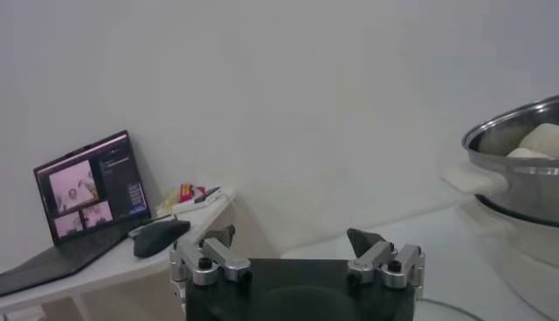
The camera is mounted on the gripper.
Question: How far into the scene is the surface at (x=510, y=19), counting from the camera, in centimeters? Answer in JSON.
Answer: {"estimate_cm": 58}

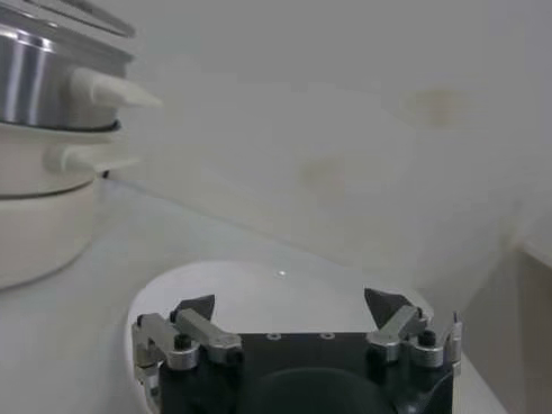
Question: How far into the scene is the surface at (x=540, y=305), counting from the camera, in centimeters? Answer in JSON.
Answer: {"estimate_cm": 69}

